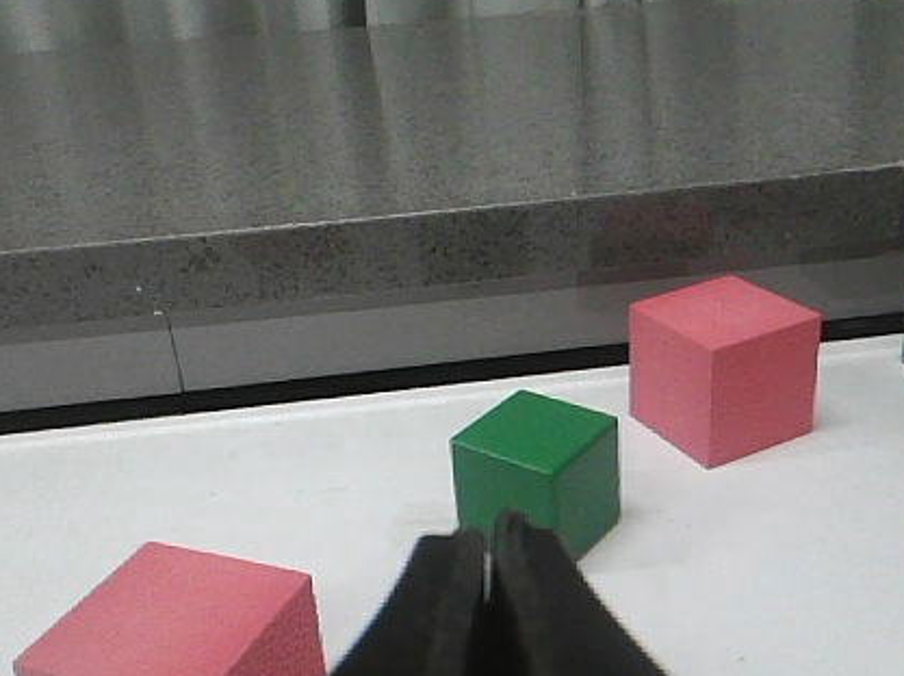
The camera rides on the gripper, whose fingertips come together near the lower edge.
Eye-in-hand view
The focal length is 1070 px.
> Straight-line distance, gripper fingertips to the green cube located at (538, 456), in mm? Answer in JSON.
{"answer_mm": 282}
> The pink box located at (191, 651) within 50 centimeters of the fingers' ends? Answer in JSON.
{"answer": true}
